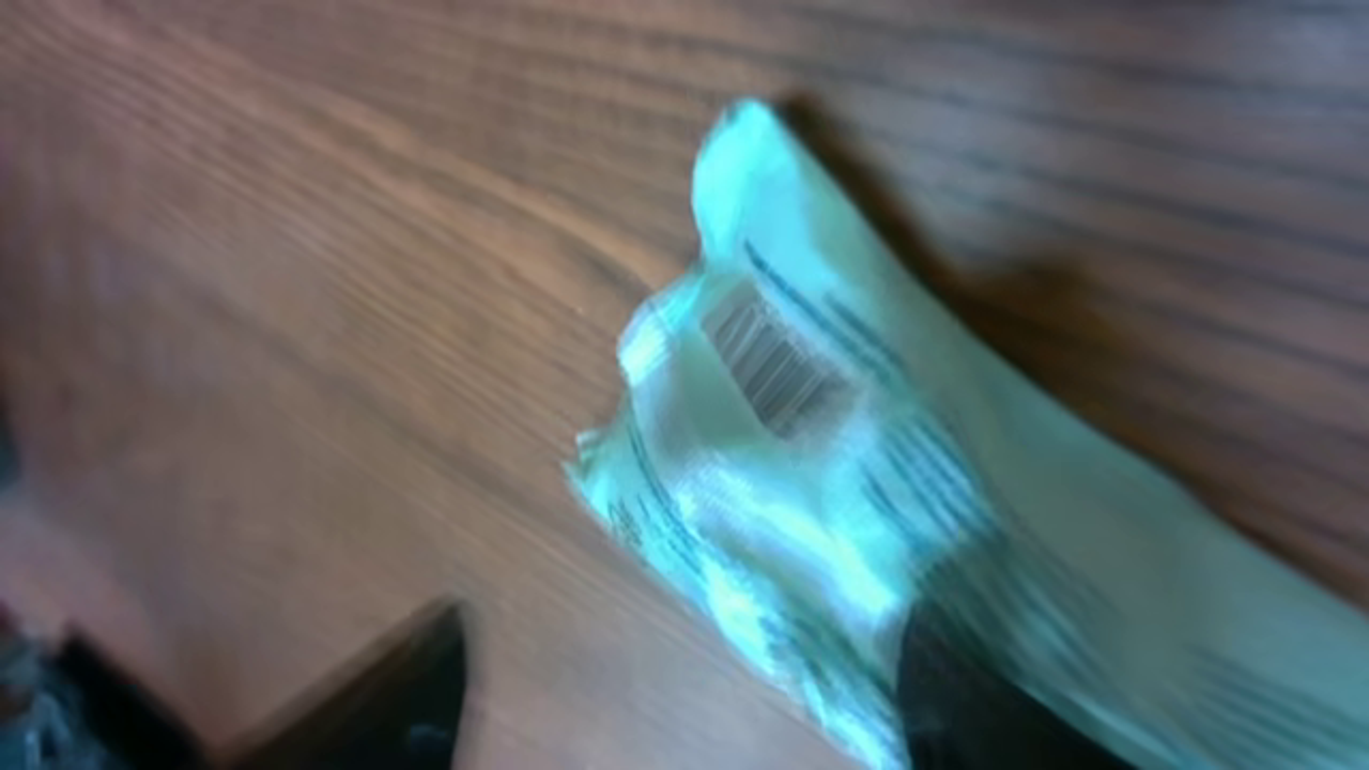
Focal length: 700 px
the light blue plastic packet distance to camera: 9.5 cm.
